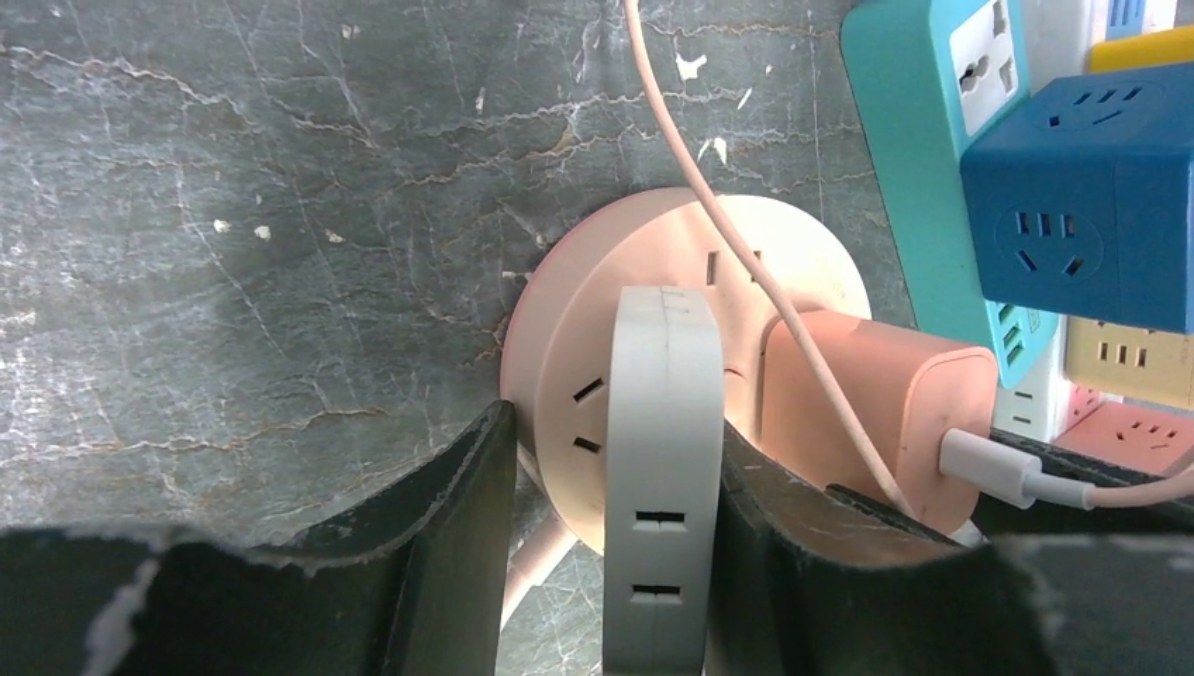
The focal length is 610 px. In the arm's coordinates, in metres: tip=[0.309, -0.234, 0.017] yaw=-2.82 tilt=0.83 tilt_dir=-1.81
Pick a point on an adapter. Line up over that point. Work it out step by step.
Adapter: at (1080, 168)
Going straight down, the gripper lands at: (558, 393)
Error right in the picture ≈ 0.132 m
Error up in the picture ≈ 0.060 m
Picture right, in the arm's axes = (cos(yaw), sin(yaw)) = (cos(-2.82), sin(-2.82)) = (-0.949, -0.316)
Picture up, in the arm's axes = (-sin(yaw), cos(yaw)) = (0.316, -0.949)
Move = error right * picture right + error up * picture up = 0.132 * (-0.949, -0.316) + 0.060 * (0.316, -0.949) = (-0.106, -0.099) m
New position = tip + move = (0.309, -0.234) + (-0.106, -0.099) = (0.203, -0.333) m
Length of the move = sqrt((-0.106)^2 + (-0.099)^2) = 0.145 m
Lined up before the move (within 0.02 m)? 0.145 >= 0.02, so no
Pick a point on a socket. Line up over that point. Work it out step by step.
Socket: at (648, 242)
Going straight down, the gripper lands at: (558, 393)
Error right in the picture ≈ 0.006 m
Error up in the picture ≈ 0.042 m
Picture right, in the arm's axes = (cos(yaw), sin(yaw)) = (cos(-2.82), sin(-2.82)) = (-0.949, -0.316)
Picture up, in the arm's axes = (-sin(yaw), cos(yaw)) = (0.316, -0.949)
Move = error right * picture right + error up * picture up = 0.006 * (-0.949, -0.316) + 0.042 * (0.316, -0.949) = (0.008, -0.042) m
New position = tip + move = (0.309, -0.234) + (0.008, -0.042) = (0.317, -0.276) m
Length of the move = sqrt(0.008^2 + (-0.042)^2) = 0.043 m
Lined up before the move (within 0.02 m)? 0.043 >= 0.02, so no
